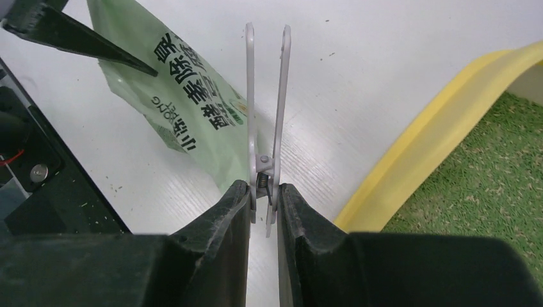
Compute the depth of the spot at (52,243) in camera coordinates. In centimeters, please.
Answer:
3.3 cm.
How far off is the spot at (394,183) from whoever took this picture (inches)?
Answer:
10.3 in.
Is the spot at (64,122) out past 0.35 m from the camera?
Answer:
Yes.
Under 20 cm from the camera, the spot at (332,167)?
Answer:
No.
